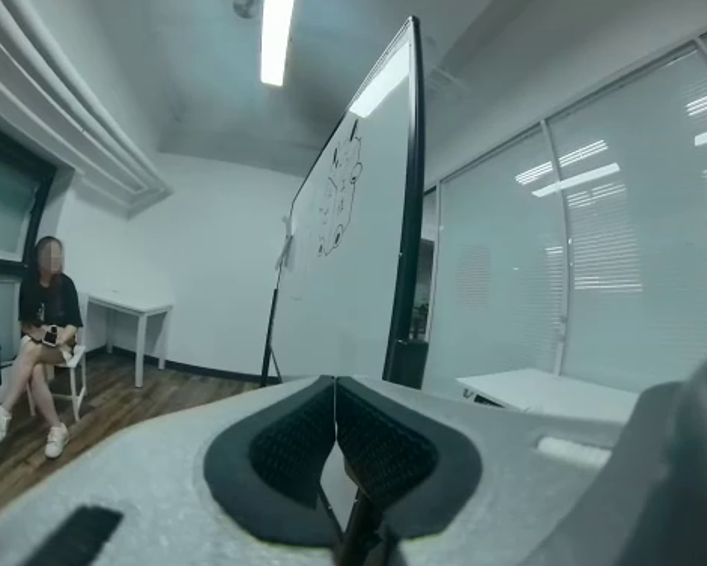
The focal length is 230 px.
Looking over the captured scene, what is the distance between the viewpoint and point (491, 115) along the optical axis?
151.5 cm

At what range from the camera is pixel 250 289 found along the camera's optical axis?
2433 mm

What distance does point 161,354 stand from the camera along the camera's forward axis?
2.082 m

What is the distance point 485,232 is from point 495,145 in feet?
2.301

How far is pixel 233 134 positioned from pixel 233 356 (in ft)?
9.236

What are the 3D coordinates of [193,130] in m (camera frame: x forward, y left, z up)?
(2.203, 2.098, 2.014)

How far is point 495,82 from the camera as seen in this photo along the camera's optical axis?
1417 millimetres

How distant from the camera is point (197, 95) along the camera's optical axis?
78.14 inches

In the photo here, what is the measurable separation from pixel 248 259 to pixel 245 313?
2.053 ft

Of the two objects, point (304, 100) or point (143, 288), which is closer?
point (143, 288)

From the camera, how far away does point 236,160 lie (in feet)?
7.844

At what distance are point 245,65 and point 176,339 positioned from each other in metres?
3.237

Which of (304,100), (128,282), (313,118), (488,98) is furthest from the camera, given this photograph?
(313,118)

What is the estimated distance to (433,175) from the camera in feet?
7.267

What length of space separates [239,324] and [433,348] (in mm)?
2049

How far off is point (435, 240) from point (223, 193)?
2.437 m

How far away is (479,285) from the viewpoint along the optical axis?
62.65 inches

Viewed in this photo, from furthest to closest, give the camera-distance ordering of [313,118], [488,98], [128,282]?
[313,118]
[128,282]
[488,98]

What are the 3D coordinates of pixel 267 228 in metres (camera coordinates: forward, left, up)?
(2.491, 1.011, 0.642)

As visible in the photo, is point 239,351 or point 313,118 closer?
point 239,351

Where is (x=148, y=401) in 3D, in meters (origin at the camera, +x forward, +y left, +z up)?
(1.428, 1.761, -1.078)

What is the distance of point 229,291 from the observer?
235.8cm
